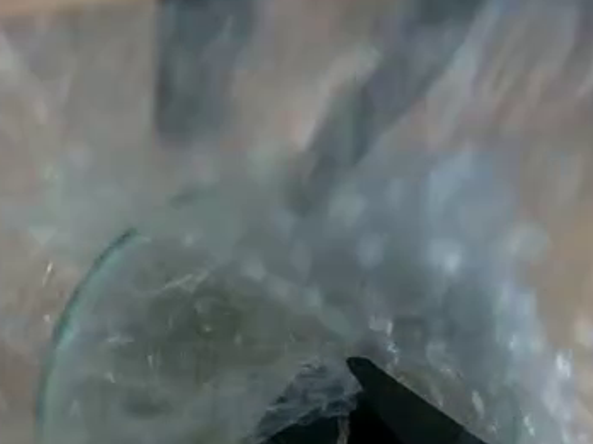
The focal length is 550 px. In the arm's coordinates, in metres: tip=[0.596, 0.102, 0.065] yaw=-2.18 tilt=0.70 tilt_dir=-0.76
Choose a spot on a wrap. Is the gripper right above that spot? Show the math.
Wrap: at (328, 371)
Going straight down, the gripper lands at: (303, 428)
Error right in the picture ~ -0.008 m (as if seen from straight overhead; perspective puts the point's pixel right of the landing spot)
Error up in the picture ~ 0.001 m
Picture right, in the arm's axes = (cos(yaw), sin(yaw)) = (cos(-2.18), sin(-2.18)) = (-0.572, -0.820)
Picture up, in the arm's axes = (-sin(yaw), cos(yaw)) = (0.820, -0.572)
Move = error right * picture right + error up * picture up = -0.008 * (-0.572, -0.820) + 0.001 * (0.820, -0.572) = (0.005, 0.006) m
Goal = tip + move = (0.596, 0.102) + (0.005, 0.006) = (0.601, 0.108) m
Length of the move = sqrt(0.005**2 + 0.006**2) = 0.008 m
Lined up (within 0.02 m)? 0.008 < 0.02, so yes
